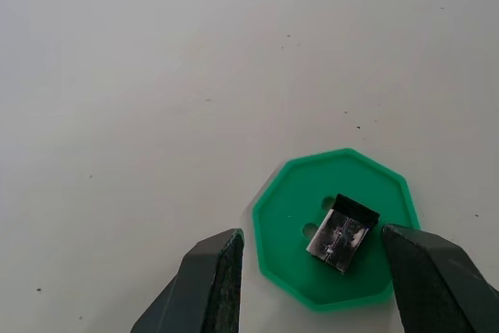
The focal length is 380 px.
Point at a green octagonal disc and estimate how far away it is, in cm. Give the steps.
Location: (287, 203)
Edge pixels: (256, 243), (416, 216)
Apparent span = √((416 − 256)² + (243 − 216)²) = 162 px
True span ≈ 4.6 cm
Depth = focal length × true span / apparent span = 380 × 4.6 / 162 = 10.8 cm
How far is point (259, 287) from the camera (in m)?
0.107
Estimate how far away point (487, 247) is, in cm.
10.2
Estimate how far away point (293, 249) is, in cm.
10.8
